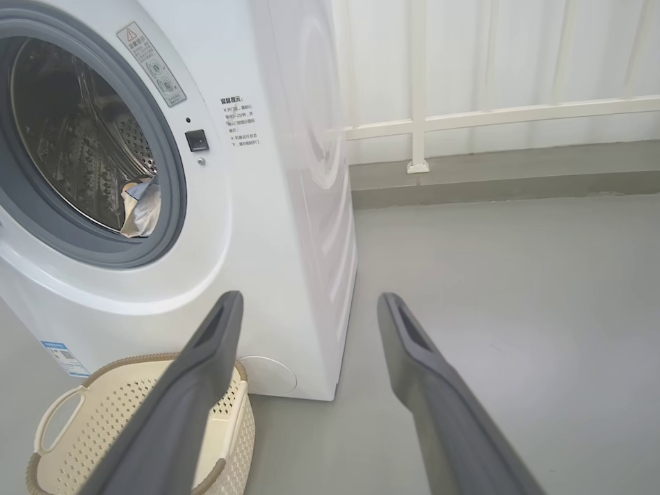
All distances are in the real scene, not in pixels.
Tell me the distance between the point at 601,217 and the point at 282,116.
My estimate is 104.7 cm.

Give me the depth of the point at 388,404.
The point at 388,404 sits about 58.7 cm away.

Let me know the depth of the point at 68,243.
About 49.7 cm from the camera.

Going by depth from the camera, is the point at 510,158 the nearer one relative to the point at 282,116? Yes or no?
No.

Is the distance from the camera to the point at 59,106 smaller than the distance from the camera to the point at 601,217? Yes or no?
Yes.

I want to know how far the point at 310,423 is from the camera.
It's roughly 56.9 cm from the lens.

Give an estimate of the distance between the point at 388,404 and the point at 510,158.
Around 106.3 cm, point to point.

